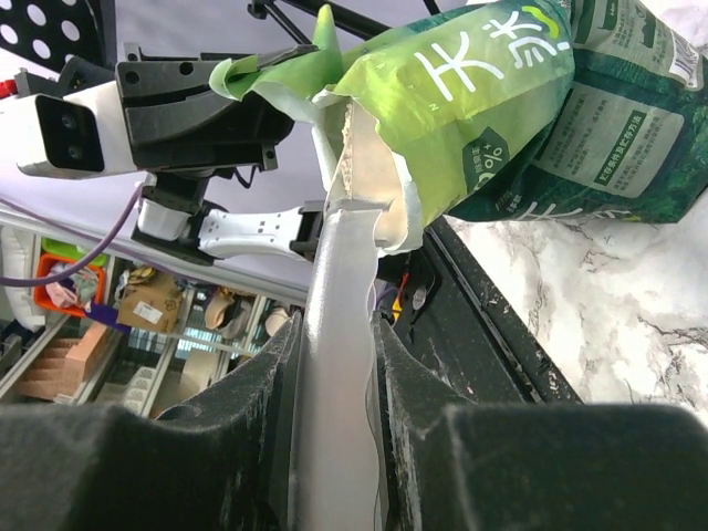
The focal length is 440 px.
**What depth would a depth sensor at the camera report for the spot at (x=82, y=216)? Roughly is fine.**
77 cm

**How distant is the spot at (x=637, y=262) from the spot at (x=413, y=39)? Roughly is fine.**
18 cm

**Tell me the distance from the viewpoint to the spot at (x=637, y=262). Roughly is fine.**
25 cm

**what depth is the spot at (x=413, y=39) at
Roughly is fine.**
18 cm

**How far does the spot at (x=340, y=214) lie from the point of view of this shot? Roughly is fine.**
16 cm

